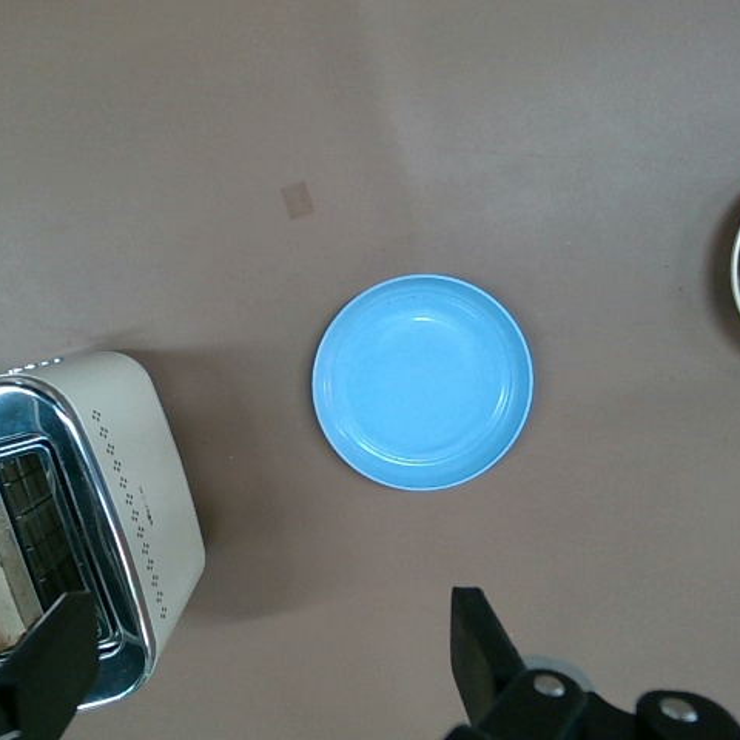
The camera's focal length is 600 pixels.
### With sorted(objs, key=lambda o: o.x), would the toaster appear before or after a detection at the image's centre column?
before

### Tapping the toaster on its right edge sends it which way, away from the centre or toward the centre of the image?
away from the centre

